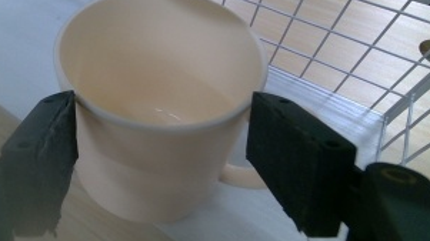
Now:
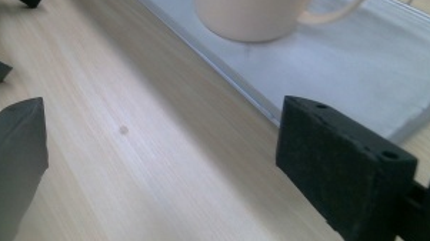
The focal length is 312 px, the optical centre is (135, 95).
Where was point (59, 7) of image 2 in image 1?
out of view
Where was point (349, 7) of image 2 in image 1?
hidden
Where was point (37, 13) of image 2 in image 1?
out of view
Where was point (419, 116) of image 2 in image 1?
hidden
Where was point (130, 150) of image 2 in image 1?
out of view
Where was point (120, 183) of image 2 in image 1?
out of view
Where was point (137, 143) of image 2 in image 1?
out of view
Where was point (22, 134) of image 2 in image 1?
on the gripper
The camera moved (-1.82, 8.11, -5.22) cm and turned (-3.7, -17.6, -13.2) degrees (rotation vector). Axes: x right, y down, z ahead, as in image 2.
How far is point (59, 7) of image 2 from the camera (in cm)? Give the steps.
Match in image 1: out of view, so can't triangulate
Depth: about 30.0 cm
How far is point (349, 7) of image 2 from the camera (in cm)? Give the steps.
Match in image 1: hidden, so can't triangulate
Depth: about 18.2 cm
